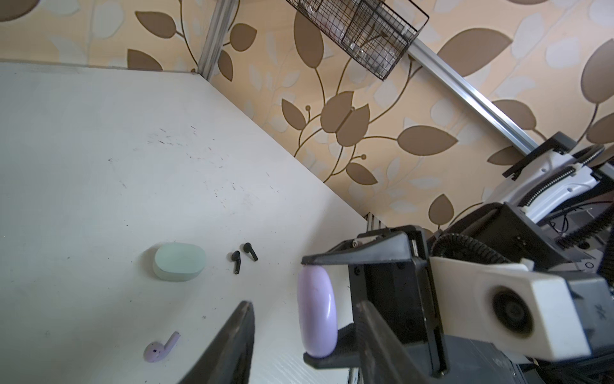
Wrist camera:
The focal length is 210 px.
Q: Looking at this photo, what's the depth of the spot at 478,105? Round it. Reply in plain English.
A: Seen from the camera, the spot at 478,105 lies at a depth of 53 centimetres.
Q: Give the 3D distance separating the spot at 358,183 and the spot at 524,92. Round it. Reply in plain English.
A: The spot at 358,183 and the spot at 524,92 are 45 centimetres apart.
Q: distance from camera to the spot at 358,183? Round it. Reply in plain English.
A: As far as I can tell, the spot at 358,183 is 73 centimetres from the camera.
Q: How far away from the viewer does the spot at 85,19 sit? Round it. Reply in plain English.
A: Along the camera's viewing axis, the spot at 85,19 is 41 centimetres out.
